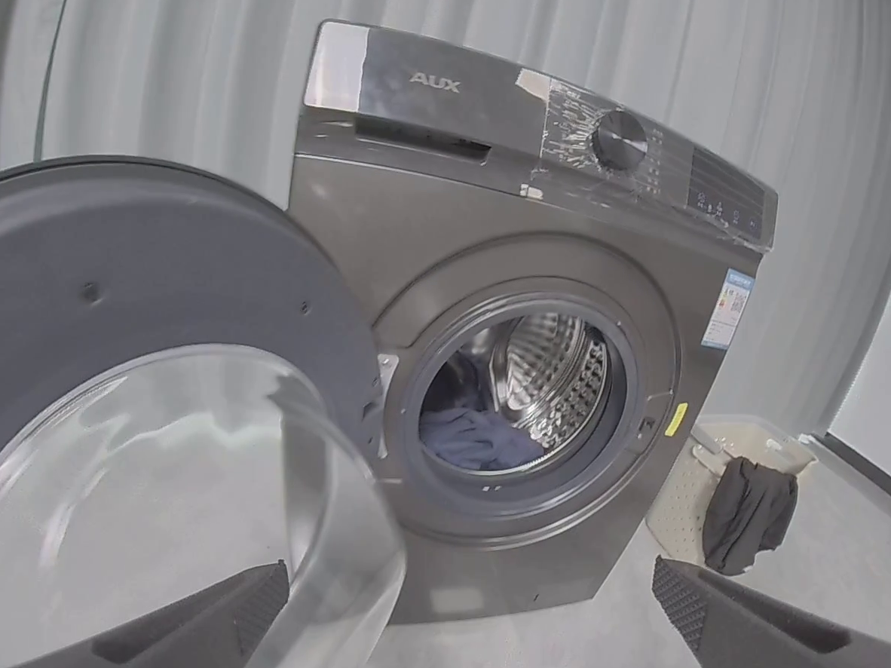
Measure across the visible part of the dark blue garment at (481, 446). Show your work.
Physical span ≈ 10.4 cm
Opposite edges: (481, 410), (481, 470)
Apparent span = 470 − 410 = 60 px
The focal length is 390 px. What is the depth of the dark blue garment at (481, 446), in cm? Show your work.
Distance from the camera = focal length × physical span ÷ apparent span = 390 × 10.4 ÷ 60 = 67.6 cm
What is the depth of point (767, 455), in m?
0.981
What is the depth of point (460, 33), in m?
0.705
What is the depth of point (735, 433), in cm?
102.1
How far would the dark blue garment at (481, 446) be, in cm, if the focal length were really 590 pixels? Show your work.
Distance from the camera = focal length × physical span ÷ apparent span = 590 × 10.4 ÷ 60 = 102.3 cm
